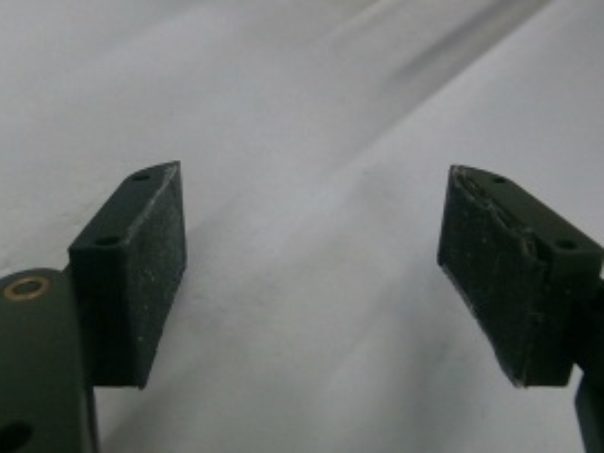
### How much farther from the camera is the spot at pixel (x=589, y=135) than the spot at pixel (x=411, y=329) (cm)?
3.5

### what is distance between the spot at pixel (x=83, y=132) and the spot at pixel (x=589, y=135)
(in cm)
14.7

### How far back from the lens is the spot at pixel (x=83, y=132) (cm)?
12.3

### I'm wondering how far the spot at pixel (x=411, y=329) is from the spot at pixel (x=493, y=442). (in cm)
2.9

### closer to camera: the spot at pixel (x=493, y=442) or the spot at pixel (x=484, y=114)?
spot at pixel (x=493, y=442)

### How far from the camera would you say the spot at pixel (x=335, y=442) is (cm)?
10.2

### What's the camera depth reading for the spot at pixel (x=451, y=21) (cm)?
16.1

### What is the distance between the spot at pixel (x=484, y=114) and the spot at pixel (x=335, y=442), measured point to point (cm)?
10.2

